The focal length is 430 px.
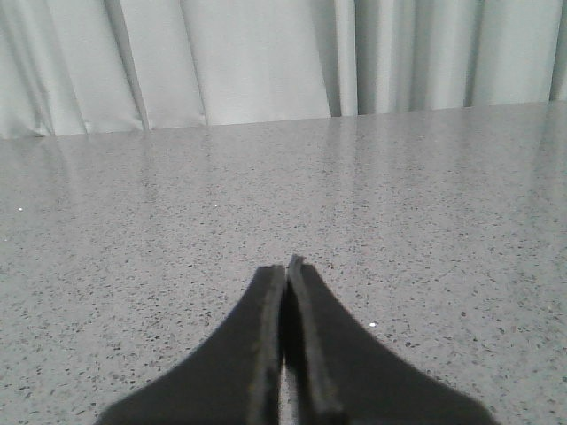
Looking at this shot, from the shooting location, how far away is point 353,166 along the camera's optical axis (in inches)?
18.56

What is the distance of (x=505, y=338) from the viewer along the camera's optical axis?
0.22 m

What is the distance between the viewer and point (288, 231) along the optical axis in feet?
1.12

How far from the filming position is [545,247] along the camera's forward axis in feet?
0.98

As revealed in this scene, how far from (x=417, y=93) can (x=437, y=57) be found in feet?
0.20

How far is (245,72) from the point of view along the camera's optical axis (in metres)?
0.64

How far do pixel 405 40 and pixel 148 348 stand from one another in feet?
1.94

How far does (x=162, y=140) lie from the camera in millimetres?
619

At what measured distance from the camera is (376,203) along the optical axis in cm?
37.9

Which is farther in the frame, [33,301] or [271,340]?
[33,301]

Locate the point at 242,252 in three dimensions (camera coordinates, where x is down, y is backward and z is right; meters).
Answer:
(0.043, -0.314, -0.030)

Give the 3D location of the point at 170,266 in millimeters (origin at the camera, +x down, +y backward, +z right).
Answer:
(51, -302, -79)

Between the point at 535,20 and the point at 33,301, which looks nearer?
the point at 33,301

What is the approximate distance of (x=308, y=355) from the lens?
7.5 cm

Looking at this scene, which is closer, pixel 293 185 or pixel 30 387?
pixel 30 387

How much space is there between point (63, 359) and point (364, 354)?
0.678ft

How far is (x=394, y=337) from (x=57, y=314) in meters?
0.20

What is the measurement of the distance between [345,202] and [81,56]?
0.45 metres

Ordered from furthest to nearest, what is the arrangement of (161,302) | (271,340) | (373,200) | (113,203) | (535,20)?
(535,20) → (113,203) → (373,200) → (161,302) → (271,340)

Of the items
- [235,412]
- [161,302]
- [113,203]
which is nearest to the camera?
[235,412]

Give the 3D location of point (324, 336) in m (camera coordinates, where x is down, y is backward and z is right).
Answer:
(0.026, -0.079, 0.007)

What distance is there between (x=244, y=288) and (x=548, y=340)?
167 mm

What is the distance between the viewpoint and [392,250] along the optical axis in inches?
12.04
